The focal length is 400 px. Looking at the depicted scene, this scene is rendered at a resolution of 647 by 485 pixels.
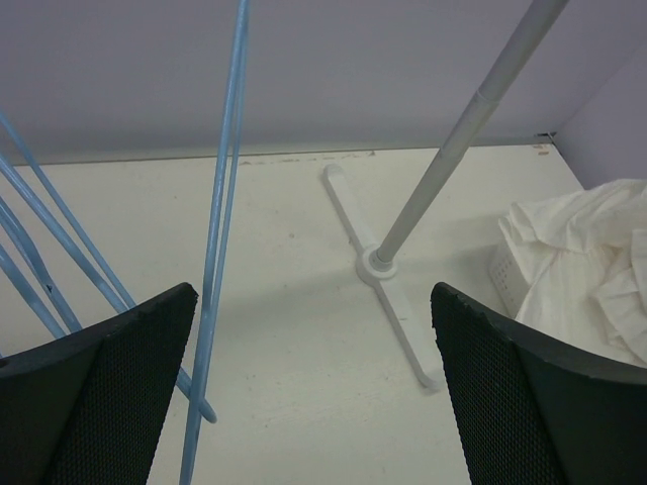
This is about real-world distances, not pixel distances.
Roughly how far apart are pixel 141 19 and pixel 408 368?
544 mm

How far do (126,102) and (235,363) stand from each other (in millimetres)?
388

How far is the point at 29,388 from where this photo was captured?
6.7 cm

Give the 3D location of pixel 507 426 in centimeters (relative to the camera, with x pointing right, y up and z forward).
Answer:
(4.1, -4.2, 9.0)

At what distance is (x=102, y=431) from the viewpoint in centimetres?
8.9

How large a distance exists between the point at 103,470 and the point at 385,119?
69.6cm

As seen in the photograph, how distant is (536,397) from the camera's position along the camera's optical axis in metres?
0.077

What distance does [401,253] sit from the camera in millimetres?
618

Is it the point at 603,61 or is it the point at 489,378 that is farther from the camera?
the point at 603,61

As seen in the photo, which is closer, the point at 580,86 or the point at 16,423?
the point at 16,423

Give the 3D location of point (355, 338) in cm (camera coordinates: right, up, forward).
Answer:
(3.4, -12.5, 52.8)

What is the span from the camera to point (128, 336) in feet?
0.331

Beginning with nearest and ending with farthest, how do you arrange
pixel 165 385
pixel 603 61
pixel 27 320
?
pixel 165 385 → pixel 27 320 → pixel 603 61

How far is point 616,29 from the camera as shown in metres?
0.671

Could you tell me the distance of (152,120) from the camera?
0.582 meters

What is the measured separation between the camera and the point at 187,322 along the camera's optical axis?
0.143 metres

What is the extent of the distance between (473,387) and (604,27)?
80.8 cm
